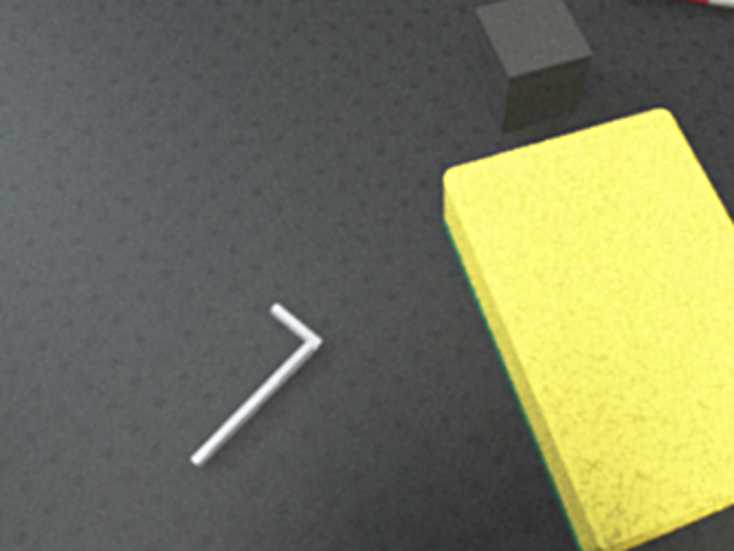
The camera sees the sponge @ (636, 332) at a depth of 17 centimetres.
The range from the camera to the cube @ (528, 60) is 21 centimetres.
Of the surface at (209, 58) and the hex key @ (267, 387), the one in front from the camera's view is the hex key @ (267, 387).
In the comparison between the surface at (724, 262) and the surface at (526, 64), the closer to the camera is the surface at (724, 262).
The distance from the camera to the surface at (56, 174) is 24 centimetres.
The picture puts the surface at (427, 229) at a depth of 22 centimetres.
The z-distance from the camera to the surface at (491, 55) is 22 centimetres.
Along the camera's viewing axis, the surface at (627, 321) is 17 centimetres out.
